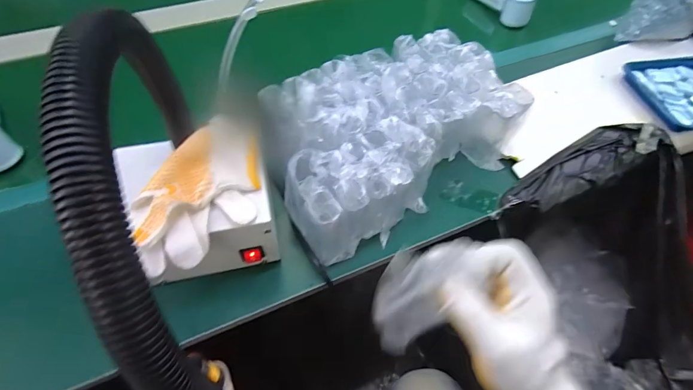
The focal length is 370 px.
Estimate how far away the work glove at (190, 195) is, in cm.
36.8
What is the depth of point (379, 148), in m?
0.455
